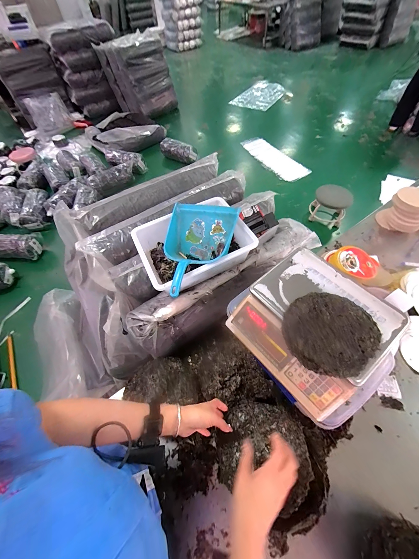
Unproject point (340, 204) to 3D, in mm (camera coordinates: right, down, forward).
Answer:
(1001, -572, 1650)

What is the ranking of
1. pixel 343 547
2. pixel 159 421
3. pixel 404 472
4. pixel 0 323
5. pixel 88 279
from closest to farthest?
pixel 159 421 → pixel 343 547 → pixel 404 472 → pixel 88 279 → pixel 0 323

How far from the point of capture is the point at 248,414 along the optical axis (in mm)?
533

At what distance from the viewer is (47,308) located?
1279 mm

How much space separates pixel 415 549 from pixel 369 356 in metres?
0.347

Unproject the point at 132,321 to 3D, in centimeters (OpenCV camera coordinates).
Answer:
(-24.1, 13.2, 67.6)

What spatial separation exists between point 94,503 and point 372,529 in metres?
0.716

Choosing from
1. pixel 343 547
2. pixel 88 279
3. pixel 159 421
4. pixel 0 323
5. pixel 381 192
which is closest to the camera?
pixel 159 421

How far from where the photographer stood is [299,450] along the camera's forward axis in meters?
0.467

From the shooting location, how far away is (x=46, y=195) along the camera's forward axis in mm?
2085

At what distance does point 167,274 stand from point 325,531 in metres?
0.800

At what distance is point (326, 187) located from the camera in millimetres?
1688

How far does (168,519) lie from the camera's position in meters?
0.559

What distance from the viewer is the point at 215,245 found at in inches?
28.22

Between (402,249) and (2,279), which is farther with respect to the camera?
(2,279)

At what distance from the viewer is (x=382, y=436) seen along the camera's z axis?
0.625 m

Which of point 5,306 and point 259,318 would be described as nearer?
point 259,318

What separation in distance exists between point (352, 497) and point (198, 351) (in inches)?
22.18

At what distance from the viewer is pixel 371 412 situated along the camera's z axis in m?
0.653

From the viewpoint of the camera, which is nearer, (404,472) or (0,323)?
(404,472)

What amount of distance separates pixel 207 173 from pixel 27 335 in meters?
1.653

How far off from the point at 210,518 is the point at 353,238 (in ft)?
3.712

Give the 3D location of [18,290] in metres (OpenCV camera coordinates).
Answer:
(-1.543, 0.086, 1.744)
